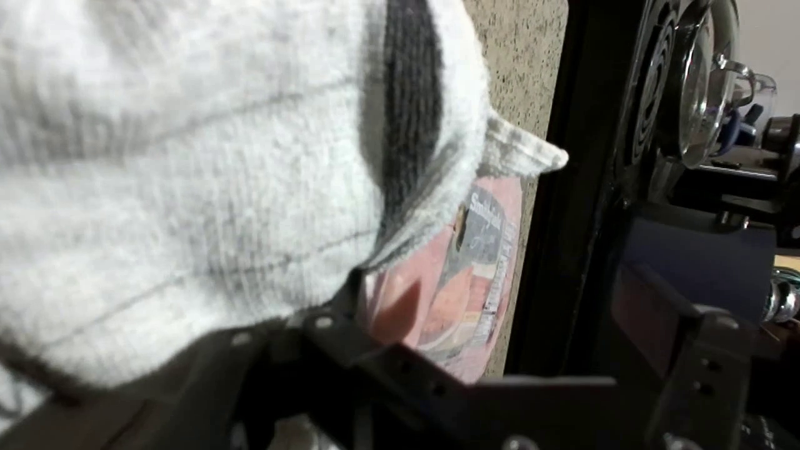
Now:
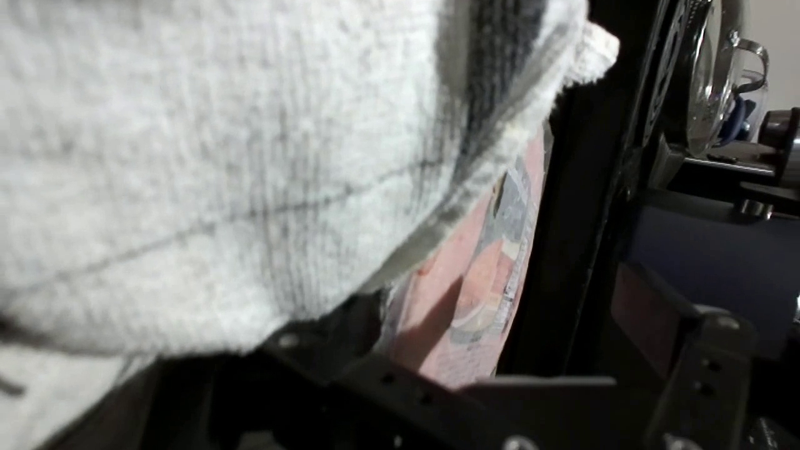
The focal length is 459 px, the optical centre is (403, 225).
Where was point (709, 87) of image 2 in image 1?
[703, 103]
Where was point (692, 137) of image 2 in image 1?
[689, 147]
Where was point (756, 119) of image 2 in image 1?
[761, 124]
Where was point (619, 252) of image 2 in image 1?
[612, 259]
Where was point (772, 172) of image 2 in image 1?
[775, 177]
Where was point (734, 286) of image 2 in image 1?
[712, 289]
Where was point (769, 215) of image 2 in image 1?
[745, 225]
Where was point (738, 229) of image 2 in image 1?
[718, 237]
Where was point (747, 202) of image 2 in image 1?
[726, 213]
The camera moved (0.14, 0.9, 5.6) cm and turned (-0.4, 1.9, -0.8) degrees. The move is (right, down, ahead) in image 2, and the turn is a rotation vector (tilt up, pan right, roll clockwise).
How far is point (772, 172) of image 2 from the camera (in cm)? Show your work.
In image 1: (775, 177)
Lens distortion: small
With the camera's turn undone = (775, 177) rotated by (0.4, -1.9, 0.8) degrees = (751, 180)
Shift in x = 751 - 772 = -21 px
Pixels from centre = 751 - 403 = 348 px
Depth = (focal length * move right - pixels from centre * move ahead) / shift = (459 * 0.14 - 348 * 5.6) / (-21) = (64.26 - 1948.8) / (-21) = -1884.54 / (-21) = 89.7 cm
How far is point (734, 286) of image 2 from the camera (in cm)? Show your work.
In image 1: (712, 289)
Lens distortion: small
With the camera's turn undone = (712, 289) rotated by (0.4, -1.9, 0.8) degrees = (689, 289)
Shift in x = 689 - 734 = -45 px
Pixels from centre = 689 - 403 = 286 px
Depth = (focal length * move right - pixels from centre * move ahead) / shift = (459 * 0.14 - 286 * 5.6) / (-45) = (64.26 - 1601.6) / (-45) = -1537.34 / (-45) = 34.2 cm
